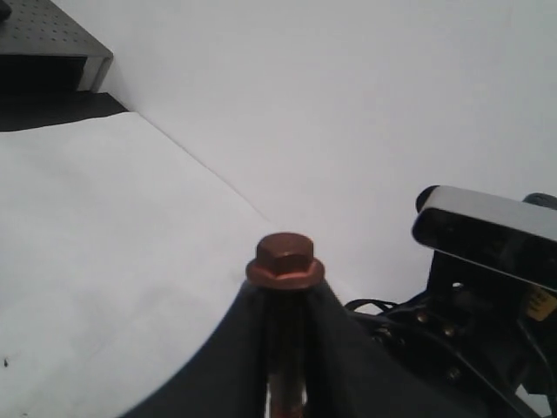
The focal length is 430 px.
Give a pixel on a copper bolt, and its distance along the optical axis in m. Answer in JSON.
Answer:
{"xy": [286, 259], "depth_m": 0.101}

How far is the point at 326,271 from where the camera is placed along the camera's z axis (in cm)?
73.9

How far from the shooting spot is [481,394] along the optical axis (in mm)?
178

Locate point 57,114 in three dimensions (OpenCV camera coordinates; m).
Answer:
(-0.338, -0.116, 0.663)

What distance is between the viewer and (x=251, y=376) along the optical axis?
2.86 inches

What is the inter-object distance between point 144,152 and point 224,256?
0.229m

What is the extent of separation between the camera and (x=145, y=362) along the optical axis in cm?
42.8

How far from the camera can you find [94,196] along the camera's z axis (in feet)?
1.858

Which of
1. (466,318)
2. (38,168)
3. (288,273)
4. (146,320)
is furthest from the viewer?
(38,168)

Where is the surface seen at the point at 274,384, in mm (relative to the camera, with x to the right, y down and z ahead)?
(-1, 50, 111)

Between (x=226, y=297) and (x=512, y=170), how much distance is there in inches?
16.67

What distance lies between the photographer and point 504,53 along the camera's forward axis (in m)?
0.558

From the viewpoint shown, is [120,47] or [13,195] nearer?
[13,195]

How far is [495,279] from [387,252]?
49.3 cm

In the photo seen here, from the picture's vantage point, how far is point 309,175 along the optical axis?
0.704 metres

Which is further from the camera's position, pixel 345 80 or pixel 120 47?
pixel 120 47

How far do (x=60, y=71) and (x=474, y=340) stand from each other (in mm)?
718

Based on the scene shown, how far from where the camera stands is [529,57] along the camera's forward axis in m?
0.549
